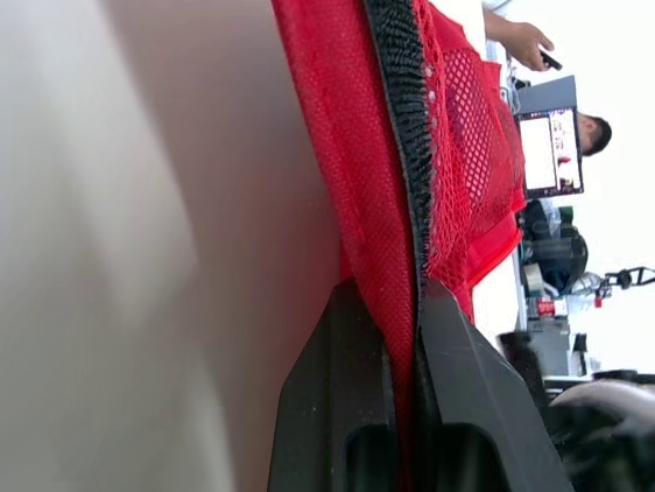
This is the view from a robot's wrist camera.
**Question:** depth of the spot at [184, 360]
I need it in millimetres. Tell me briefly.
**Answer:** Around 83 millimeters.

**Question:** depth of the spot at [43, 296]
I need it in millimetres. Tell me briefly.
**Answer:** Around 71 millimeters.

**Question:** depth of the spot at [618, 403]
I need it in millimetres. Tell me briefly.
**Answer:** Around 171 millimeters.

**Question:** depth of the spot at [391, 35]
I need it in millimetres. Tell me briefly.
**Answer:** Around 64 millimeters.

**Question:** depth of the spot at [408, 15]
I need it in millimetres. Tell me briefly.
**Answer:** Around 67 millimeters.

**Question:** depth of the spot at [373, 141]
I need it in millimetres. Tell me briefly.
**Answer:** Around 63 millimeters.

**Question:** is the spot at [23, 48] closer than 49 millimeters to the camera
Reply YES or NO.
**Answer:** NO

**Question:** Please compute the straight-line distance between the spot at [618, 403] and the spot at [373, 141]. I need it in millimetres. Tell me briefly.
**Answer:** The distance is about 169 millimeters.

